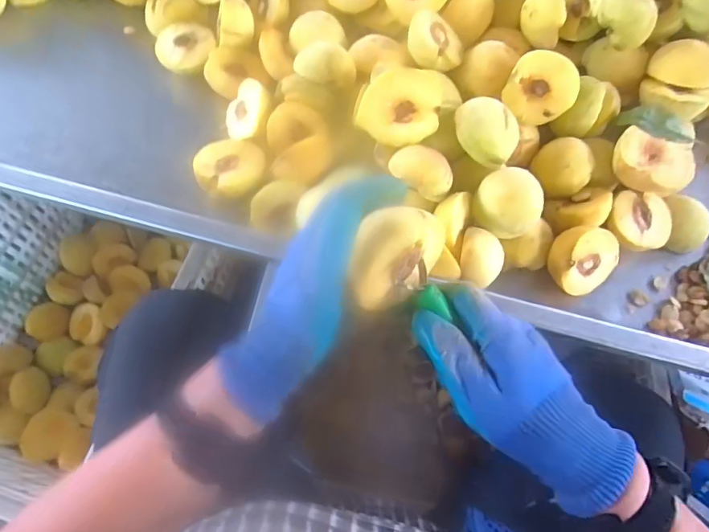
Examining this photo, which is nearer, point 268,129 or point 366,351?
point 268,129

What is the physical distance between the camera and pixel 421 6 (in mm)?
562

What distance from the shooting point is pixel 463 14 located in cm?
55.7

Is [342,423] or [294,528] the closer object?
[294,528]

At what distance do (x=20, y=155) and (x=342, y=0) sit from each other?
0.407 metres

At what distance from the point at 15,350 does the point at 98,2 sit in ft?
1.844

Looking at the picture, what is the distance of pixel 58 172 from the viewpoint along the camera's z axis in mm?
537

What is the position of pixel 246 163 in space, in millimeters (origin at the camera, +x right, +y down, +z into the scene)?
(-112, -106, 509)

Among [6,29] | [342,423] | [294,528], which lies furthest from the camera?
[6,29]

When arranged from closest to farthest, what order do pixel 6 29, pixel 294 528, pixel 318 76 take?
pixel 294 528 → pixel 318 76 → pixel 6 29

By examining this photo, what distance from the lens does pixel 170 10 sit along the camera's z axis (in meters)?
0.601

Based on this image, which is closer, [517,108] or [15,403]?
[517,108]

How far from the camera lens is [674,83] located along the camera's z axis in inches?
20.71

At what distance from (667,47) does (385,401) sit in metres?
0.503

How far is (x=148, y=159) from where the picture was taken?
0.557 metres

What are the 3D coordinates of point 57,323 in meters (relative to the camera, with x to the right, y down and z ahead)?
(-0.517, 0.100, 0.858)

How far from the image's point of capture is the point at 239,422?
31.8 centimetres

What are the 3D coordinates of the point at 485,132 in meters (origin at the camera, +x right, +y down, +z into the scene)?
(0.125, -0.128, 0.470)

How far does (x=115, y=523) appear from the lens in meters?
0.285

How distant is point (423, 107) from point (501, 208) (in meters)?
0.121

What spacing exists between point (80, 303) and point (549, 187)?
786mm

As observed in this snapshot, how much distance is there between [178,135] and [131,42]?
151mm

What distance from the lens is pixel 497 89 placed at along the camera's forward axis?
533 mm
